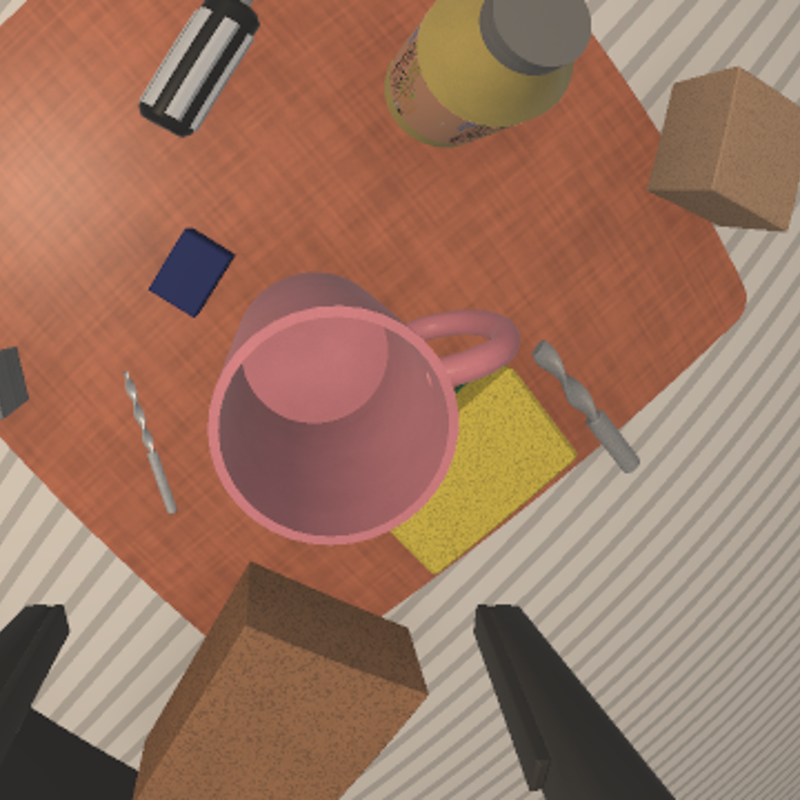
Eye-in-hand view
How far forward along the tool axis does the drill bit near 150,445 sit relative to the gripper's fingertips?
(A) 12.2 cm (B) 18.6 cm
B
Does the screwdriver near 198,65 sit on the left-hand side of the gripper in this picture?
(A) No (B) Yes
B
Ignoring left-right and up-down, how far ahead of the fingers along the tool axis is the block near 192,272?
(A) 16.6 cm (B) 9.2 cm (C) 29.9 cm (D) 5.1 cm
A
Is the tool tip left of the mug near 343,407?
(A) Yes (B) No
A
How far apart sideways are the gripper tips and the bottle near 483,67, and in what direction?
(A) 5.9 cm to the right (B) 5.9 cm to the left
A
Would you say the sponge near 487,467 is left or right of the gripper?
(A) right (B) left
A
